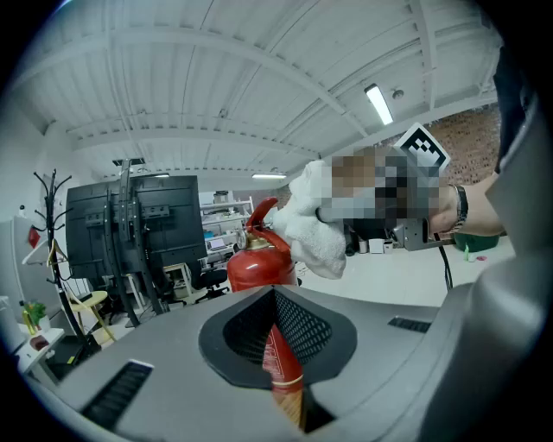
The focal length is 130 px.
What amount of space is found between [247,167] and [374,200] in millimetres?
3933

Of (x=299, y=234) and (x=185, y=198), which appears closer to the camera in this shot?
(x=299, y=234)

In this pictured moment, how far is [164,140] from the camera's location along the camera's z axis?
1.70 m

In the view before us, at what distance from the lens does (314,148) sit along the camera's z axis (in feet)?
10.43

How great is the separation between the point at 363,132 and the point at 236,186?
3.73m

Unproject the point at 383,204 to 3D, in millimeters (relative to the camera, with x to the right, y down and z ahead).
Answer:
(133, -14, 128)

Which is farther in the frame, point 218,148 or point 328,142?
point 328,142

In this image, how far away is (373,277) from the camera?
1584 mm

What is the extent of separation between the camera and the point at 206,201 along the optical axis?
135.78 inches

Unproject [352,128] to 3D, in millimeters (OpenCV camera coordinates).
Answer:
(1783, -1970, 2313)

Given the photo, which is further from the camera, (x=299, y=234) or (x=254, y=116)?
(x=254, y=116)

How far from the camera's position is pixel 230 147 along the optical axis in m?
2.52

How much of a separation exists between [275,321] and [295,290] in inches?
1.42

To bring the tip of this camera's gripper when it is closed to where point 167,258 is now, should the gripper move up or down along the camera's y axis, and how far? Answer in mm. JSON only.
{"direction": "down", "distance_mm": 248}

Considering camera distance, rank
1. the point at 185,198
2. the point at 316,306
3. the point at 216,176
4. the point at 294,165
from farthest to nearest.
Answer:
the point at 294,165, the point at 216,176, the point at 185,198, the point at 316,306

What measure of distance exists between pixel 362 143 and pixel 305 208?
11.976 feet

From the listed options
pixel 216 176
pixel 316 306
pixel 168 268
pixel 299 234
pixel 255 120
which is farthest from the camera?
pixel 216 176

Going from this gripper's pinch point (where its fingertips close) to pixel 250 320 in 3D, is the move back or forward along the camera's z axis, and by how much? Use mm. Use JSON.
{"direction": "back", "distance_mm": 40}

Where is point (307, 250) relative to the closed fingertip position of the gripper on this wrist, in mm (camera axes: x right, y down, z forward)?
(36, -9, 50)

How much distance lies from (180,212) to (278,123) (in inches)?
87.27

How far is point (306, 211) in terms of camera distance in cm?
16.9

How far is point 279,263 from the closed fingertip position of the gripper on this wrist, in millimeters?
91

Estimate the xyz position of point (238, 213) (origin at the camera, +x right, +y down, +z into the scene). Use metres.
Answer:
(-0.973, -0.074, 3.652)

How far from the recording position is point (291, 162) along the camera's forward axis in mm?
3843

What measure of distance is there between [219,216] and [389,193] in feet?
11.44

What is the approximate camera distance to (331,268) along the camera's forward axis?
0.15 m

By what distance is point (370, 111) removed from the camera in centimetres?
172.5
